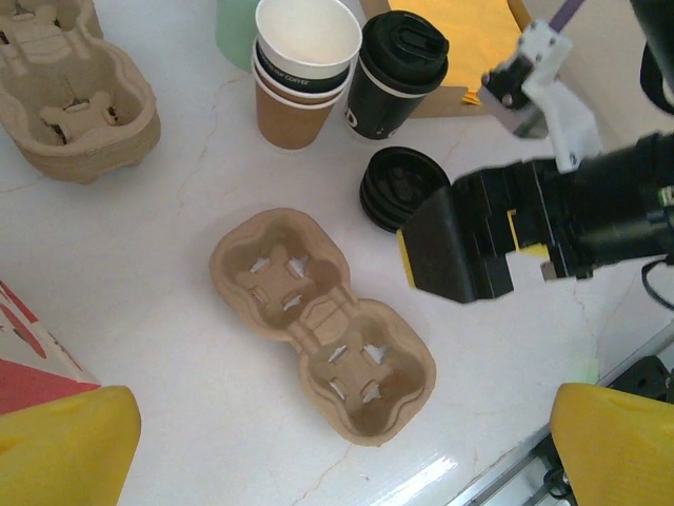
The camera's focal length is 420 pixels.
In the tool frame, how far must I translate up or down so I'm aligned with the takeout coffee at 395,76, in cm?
Move the gripper 5.4 cm up.
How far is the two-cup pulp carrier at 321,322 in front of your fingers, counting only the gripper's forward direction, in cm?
21.5 cm forward.
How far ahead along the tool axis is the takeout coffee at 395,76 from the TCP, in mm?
335 mm from the fingertips.
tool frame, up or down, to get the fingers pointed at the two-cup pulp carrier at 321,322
It's down in the gripper's frame.
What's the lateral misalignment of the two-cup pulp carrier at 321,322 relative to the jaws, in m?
It comes to 0.016 m to the left.
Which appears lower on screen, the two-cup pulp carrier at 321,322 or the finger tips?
In the photo, the finger tips appear lower than the two-cup pulp carrier at 321,322.
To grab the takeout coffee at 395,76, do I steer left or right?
Looks like right.
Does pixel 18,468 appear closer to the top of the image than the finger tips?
No.
